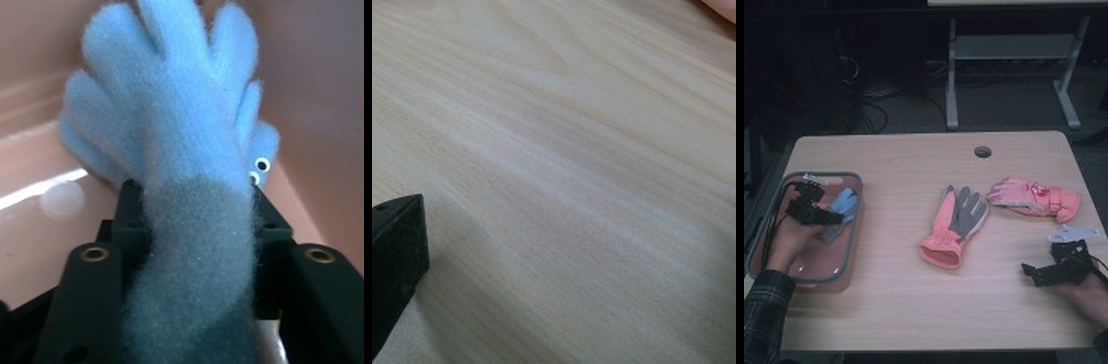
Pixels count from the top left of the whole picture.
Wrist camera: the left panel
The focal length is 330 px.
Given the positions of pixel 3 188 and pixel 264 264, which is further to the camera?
pixel 3 188

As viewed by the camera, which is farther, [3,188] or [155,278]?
[3,188]

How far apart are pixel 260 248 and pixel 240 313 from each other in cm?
1.6

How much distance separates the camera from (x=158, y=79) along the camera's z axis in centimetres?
9.1

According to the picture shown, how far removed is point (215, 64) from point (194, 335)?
0.245 ft

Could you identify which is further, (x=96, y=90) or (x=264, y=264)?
(x=96, y=90)

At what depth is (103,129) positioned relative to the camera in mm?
100

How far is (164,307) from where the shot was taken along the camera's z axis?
6.9 centimetres

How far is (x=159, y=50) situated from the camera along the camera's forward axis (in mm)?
93

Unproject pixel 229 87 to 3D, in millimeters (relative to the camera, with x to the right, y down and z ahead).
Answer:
(15, -29, 103)

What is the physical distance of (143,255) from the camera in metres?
0.078

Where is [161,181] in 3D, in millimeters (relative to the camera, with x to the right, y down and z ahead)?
(-5, 0, 82)

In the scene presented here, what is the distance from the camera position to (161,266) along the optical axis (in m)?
0.074

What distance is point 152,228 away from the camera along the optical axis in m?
0.080

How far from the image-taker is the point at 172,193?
0.080 meters

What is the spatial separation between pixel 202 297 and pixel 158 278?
0.010m
